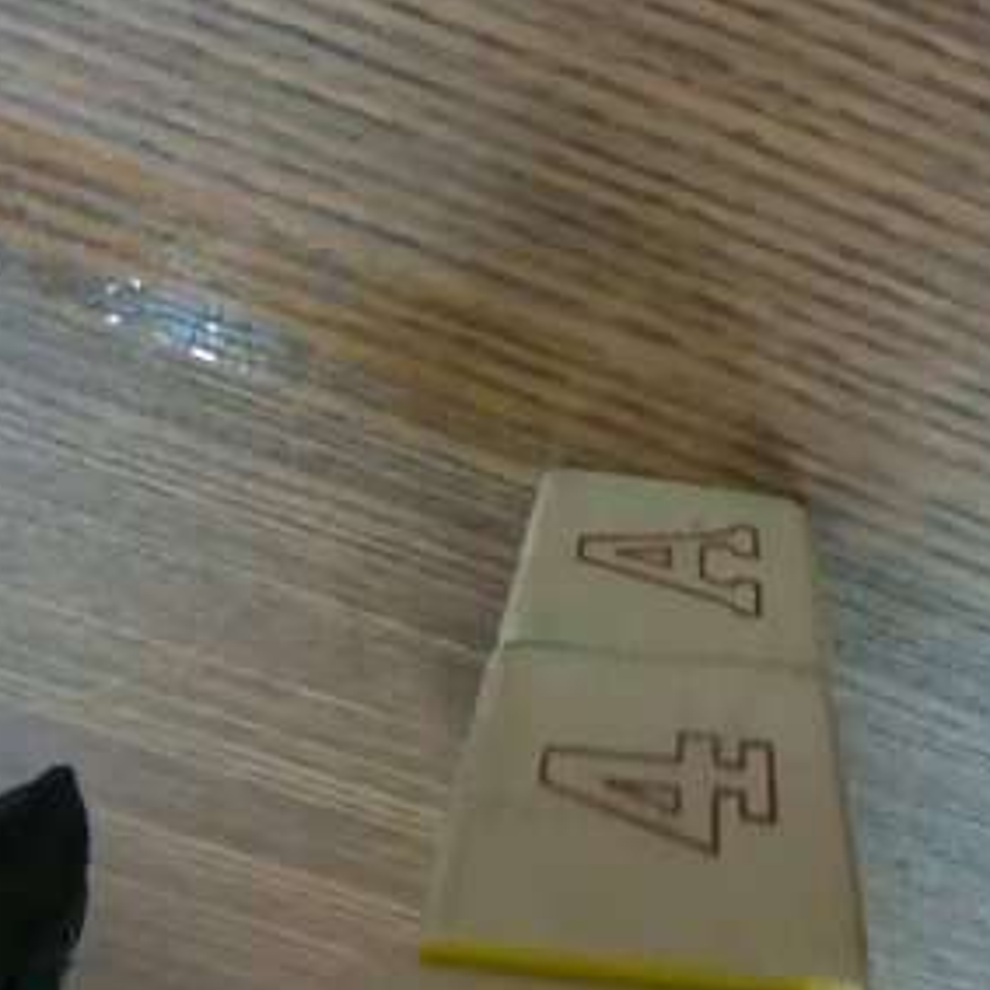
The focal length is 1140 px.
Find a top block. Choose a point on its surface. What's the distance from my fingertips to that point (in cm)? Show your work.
Where the fingertips would meet: pixel (629, 845), depth ≈ 9.5 cm
Top block: pixel (662, 564), depth ≈ 11.1 cm
Forward = object depth - fingertip depth = 11.1 - 9.5 = 1.6 cm
Right of the fingertips ≈ 0.3 cm
Down from the fingertips ≈ -2.2 cm
Distance = √(forward² + right² + down²) = √(1.6² + 0.3² + (-2.2)²) = 2.7 cm
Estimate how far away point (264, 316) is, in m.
0.120
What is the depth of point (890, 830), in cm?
14.7
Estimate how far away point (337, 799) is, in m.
0.152
